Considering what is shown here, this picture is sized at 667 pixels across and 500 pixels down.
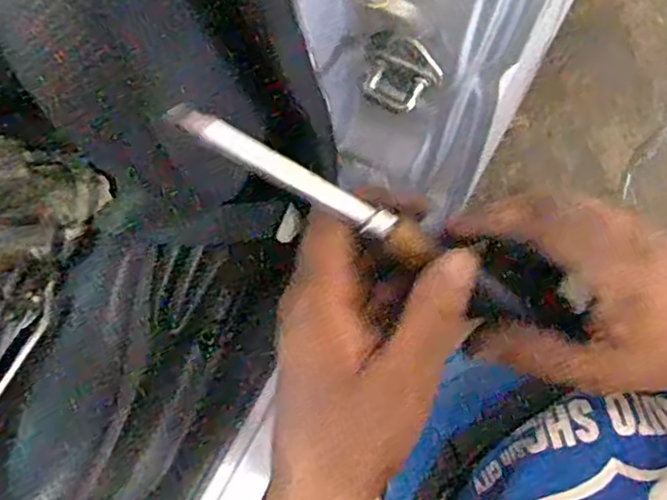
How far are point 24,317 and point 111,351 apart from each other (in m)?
0.077

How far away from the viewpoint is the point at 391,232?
0.877 ft

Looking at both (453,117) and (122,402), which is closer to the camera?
(453,117)

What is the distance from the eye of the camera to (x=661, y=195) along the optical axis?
4.632 feet

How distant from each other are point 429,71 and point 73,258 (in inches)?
13.38

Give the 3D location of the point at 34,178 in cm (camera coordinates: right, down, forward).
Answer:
(-24.0, -6.0, 54.6)

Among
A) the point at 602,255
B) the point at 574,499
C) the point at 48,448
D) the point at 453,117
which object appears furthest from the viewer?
the point at 48,448

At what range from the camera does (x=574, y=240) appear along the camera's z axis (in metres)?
0.254

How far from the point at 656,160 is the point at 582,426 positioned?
1293mm

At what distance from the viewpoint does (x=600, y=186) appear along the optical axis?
1444mm

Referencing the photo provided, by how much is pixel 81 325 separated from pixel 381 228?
0.372 metres

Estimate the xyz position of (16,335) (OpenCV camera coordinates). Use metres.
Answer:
(-0.240, 0.064, 0.525)

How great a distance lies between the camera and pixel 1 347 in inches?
20.53

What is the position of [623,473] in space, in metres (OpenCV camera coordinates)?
(0.142, 0.108, 0.305)

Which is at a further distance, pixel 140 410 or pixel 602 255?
pixel 140 410

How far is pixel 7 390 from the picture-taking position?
1.689 feet

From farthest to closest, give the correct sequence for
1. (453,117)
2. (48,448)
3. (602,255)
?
(48,448)
(453,117)
(602,255)

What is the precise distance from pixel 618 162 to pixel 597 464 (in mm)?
1286

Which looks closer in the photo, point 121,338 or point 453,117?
point 453,117

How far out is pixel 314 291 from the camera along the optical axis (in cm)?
26.0

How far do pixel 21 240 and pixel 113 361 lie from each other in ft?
0.412

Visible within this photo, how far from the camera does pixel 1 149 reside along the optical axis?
21.19 inches

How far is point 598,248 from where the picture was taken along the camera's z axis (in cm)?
25.1
